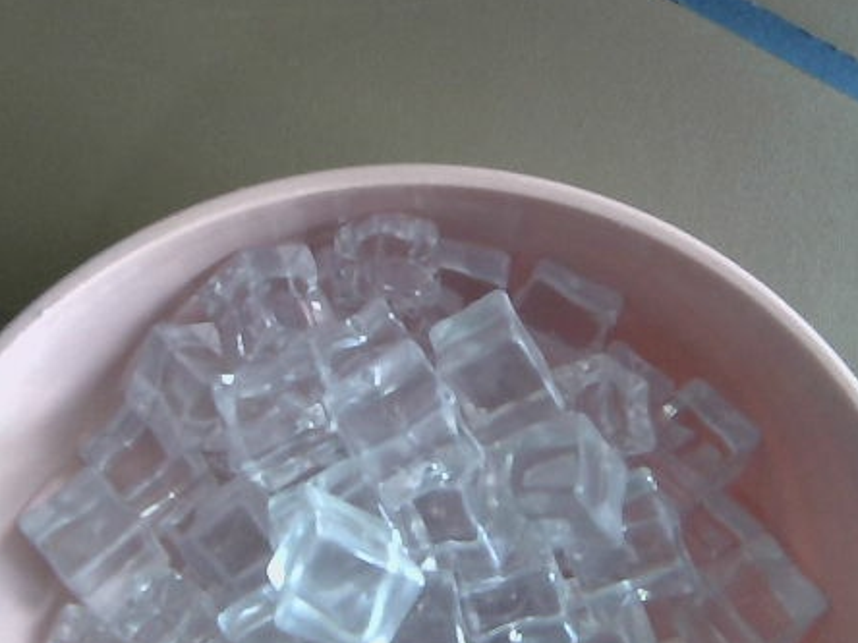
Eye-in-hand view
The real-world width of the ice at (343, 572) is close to 2.8 cm.
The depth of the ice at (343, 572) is 16.6 cm.
